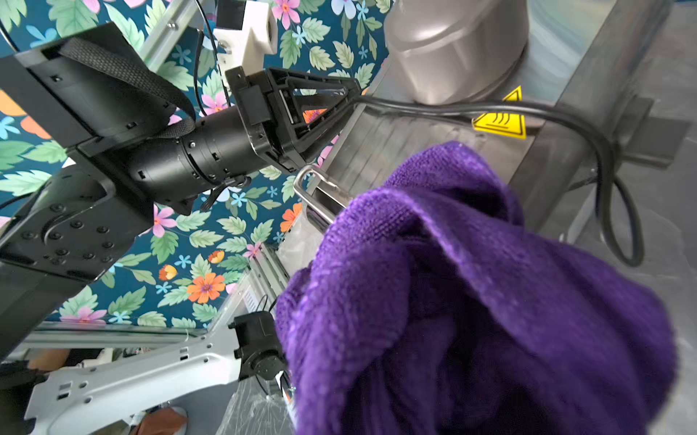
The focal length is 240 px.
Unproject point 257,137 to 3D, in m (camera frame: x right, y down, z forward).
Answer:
(-0.076, -0.052, 0.182)

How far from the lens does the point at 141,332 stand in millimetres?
614

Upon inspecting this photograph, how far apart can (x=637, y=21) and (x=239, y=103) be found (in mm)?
235

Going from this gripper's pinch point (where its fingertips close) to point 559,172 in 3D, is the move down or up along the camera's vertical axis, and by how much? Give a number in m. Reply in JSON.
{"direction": "up", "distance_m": 0.069}

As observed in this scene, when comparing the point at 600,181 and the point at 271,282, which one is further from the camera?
the point at 271,282

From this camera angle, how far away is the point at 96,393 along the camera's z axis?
26.9cm

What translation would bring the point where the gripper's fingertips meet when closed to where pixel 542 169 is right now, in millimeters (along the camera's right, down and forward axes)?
(90, -70, 27)

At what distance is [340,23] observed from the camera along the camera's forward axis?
56.8cm

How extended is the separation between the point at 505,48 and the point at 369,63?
1.961ft

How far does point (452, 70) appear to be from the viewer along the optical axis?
0.464 feet

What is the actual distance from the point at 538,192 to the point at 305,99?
0.18m

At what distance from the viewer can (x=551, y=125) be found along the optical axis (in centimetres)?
12.3

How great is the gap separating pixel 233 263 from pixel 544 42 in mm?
759

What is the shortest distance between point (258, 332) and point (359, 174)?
0.34 meters

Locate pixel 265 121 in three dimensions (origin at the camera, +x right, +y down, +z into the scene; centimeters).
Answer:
(-7.1, -6.3, 18.3)

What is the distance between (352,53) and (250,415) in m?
0.79

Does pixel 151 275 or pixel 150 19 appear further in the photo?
pixel 151 275

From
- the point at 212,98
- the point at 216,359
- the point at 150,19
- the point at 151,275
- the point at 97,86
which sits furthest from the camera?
the point at 151,275

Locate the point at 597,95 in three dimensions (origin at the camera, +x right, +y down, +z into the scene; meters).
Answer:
(0.116, -0.053, 0.119)

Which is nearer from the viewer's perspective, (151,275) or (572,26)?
(572,26)

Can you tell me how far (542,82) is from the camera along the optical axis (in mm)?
131

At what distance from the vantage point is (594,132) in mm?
115

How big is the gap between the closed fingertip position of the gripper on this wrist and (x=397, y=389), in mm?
43

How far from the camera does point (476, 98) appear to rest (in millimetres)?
150

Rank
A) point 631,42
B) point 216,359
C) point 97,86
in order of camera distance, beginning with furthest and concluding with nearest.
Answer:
point 216,359
point 97,86
point 631,42

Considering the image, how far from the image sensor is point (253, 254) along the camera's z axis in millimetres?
717

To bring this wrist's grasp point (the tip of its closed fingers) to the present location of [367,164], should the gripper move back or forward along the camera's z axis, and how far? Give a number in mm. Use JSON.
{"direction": "forward", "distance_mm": 92}
